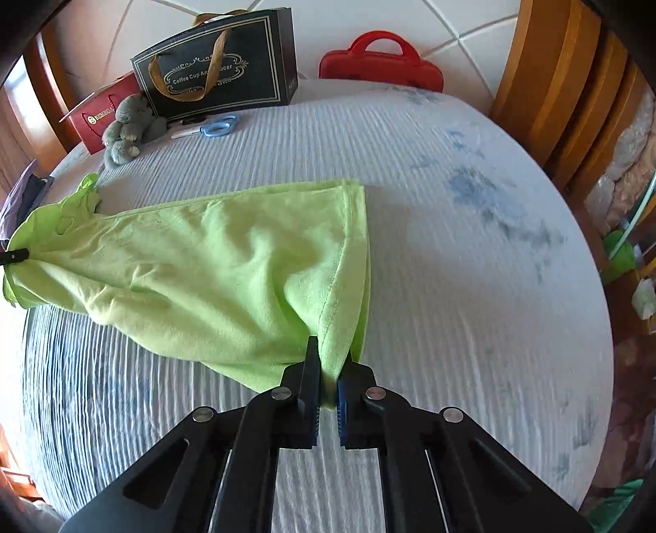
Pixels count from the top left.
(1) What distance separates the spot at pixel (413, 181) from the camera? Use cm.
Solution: 25.5
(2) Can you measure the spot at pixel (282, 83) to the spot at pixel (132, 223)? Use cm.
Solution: 30.6
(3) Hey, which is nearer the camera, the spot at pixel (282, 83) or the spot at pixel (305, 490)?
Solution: spot at pixel (305, 490)
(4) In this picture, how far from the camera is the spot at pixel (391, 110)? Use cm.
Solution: 33.9
